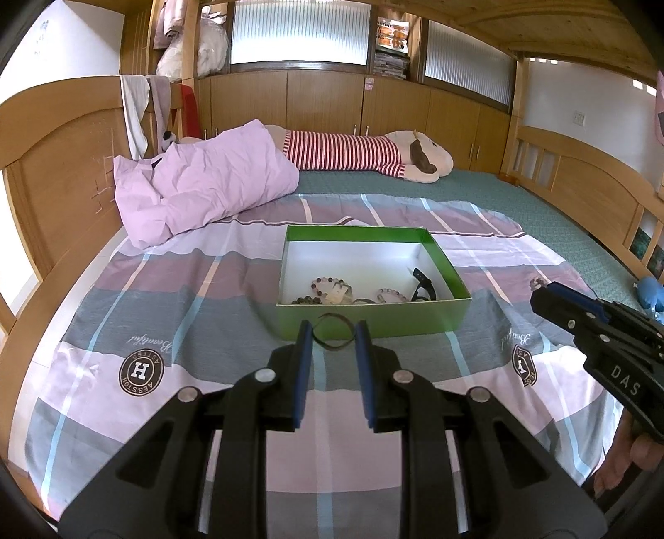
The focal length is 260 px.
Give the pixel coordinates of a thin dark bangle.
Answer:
(332, 346)

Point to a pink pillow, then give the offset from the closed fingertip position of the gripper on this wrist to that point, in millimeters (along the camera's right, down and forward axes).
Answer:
(199, 187), offset (-333, -227, 430)

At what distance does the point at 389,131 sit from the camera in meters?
1.196

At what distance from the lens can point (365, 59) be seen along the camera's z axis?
101.0 cm

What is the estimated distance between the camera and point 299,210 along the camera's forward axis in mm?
683

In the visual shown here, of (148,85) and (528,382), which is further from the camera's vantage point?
(148,85)

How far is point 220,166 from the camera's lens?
0.601 metres

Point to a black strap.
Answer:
[423,286]

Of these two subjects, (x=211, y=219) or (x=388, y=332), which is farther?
(x=211, y=219)

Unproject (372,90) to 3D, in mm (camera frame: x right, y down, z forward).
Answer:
(203, -869, 1059)

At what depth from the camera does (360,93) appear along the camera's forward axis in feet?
3.478

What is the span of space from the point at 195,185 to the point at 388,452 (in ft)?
2.196

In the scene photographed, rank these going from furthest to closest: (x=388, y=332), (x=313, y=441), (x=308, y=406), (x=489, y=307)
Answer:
(x=489, y=307) > (x=388, y=332) > (x=308, y=406) > (x=313, y=441)

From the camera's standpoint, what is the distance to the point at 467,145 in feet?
4.210

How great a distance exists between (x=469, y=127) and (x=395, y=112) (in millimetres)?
507

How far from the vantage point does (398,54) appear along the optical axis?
3.700ft

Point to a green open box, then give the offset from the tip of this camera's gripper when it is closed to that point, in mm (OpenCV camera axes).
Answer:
(423, 317), offset (127, 41, 203)

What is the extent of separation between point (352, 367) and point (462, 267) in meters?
0.346

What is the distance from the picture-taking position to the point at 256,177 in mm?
649

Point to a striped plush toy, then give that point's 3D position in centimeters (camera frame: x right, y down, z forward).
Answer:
(365, 156), at (14.3, -46.0, 102.0)

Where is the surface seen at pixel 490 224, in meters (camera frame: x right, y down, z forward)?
(0.510, -0.126, 0.706)

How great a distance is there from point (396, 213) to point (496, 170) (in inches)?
49.97
